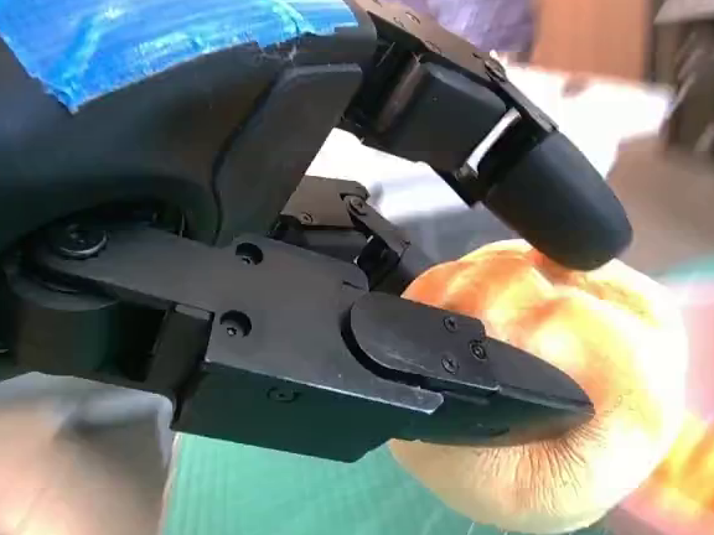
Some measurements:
Input: How much more distant from the viewpoint is pixel (304,462) than pixel (713,328)? Tell me briefly.
Output: About 4.8 cm.
Input: How much more distant from the viewpoint is pixel (415,531) than pixel (67,141)? Tell me briefly.
Output: About 23.1 cm.
Input: How much more distant from the viewpoint is pixel (371,346) than pixel (50,162)? Tell me briefly.
Output: About 2.1 cm.
Input: Quick one: depth of pixel (146,147)? Tell me briefly.
Output: About 5.8 cm.
Input: distance pixel (50,162) and pixel (713,328)
Tell me briefly.
Output: Around 35.6 cm, point to point.
